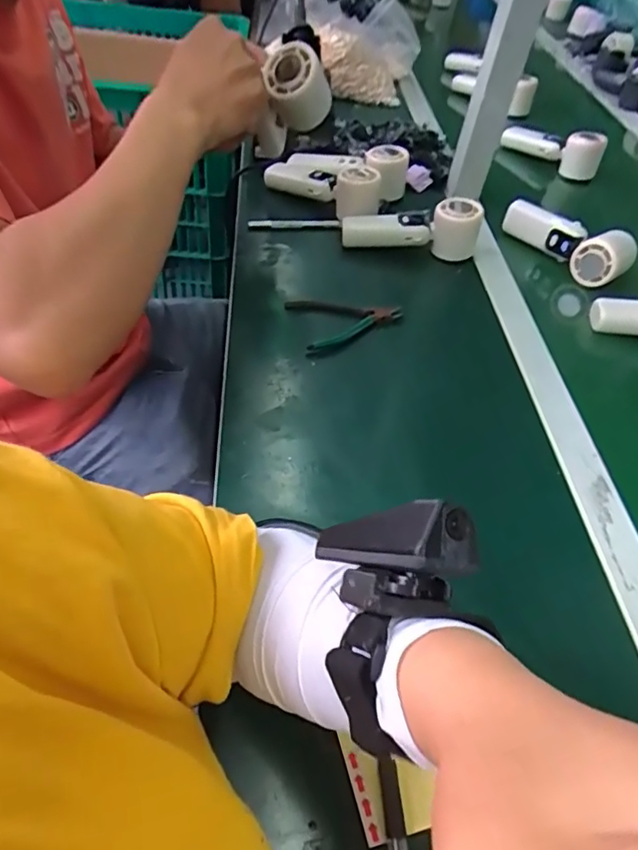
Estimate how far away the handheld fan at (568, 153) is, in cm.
89.2
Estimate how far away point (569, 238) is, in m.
0.678
